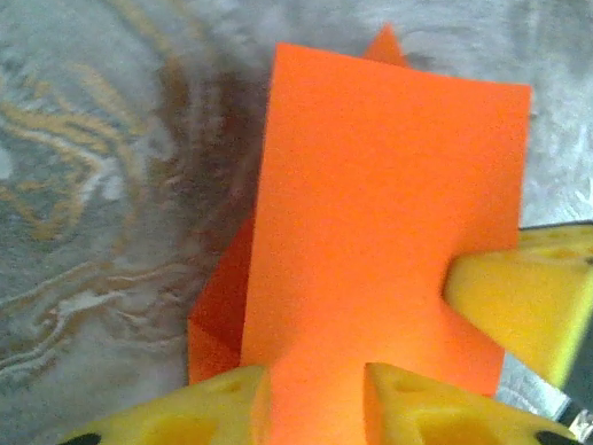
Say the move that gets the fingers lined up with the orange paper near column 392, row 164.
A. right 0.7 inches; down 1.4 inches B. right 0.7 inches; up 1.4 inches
B.
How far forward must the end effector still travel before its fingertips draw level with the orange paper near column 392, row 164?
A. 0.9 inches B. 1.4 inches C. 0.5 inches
B.
